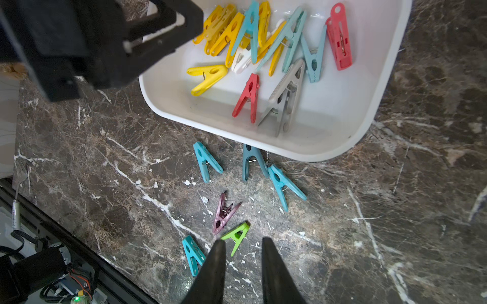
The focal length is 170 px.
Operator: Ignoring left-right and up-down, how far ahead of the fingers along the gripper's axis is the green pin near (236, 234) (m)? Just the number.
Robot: 0.103
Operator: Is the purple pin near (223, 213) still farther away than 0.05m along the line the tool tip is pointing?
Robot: Yes
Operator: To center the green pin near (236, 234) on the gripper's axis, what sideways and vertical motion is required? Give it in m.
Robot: left: 0.010; down: 0.117
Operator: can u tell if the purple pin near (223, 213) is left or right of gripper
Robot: left
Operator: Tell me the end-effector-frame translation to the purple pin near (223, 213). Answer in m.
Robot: left: 0.028; down: 0.095; forward: 0.117
